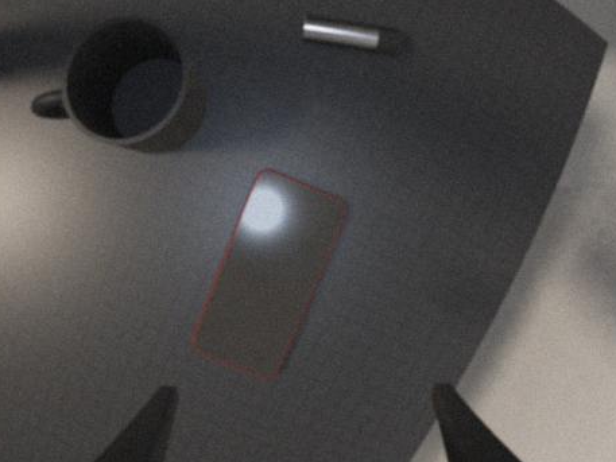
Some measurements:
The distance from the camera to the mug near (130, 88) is 315 mm.
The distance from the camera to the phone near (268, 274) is 335 mm.
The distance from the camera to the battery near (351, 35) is 312 mm.
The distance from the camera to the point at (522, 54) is 347 mm.
